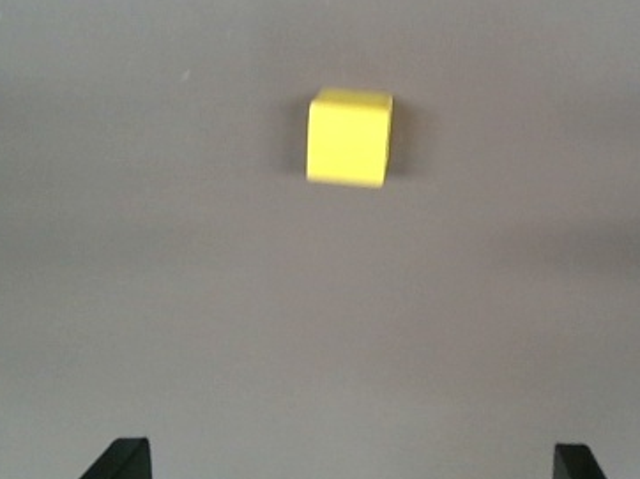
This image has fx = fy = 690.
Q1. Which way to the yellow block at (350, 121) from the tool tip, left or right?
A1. left

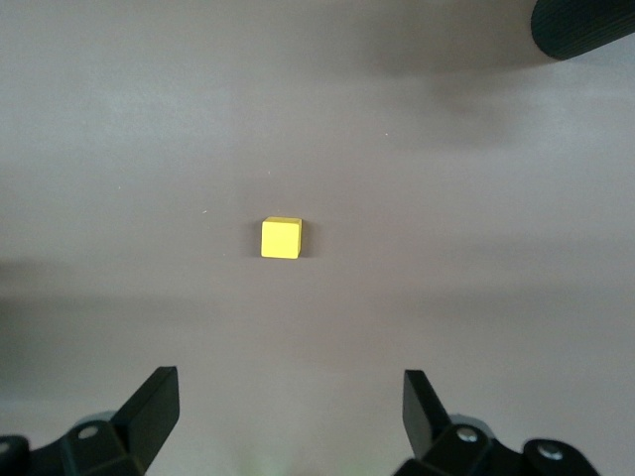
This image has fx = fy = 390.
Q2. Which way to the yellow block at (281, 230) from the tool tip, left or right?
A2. left

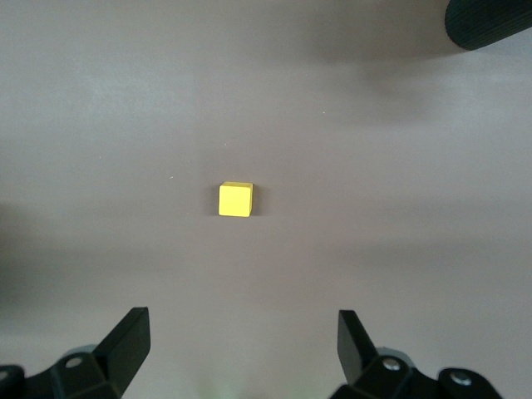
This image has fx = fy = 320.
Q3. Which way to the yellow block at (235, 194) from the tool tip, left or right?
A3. left

